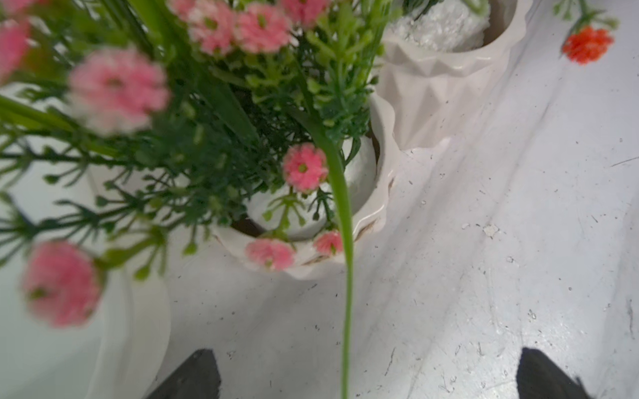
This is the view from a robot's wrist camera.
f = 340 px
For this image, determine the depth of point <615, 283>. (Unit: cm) 18.0
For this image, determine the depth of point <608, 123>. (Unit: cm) 20.0
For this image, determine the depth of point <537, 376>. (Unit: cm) 8.0
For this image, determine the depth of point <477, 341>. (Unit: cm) 17.7
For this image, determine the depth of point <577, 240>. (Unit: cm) 18.5
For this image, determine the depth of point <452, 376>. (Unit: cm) 17.4
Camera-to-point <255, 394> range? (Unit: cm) 17.7
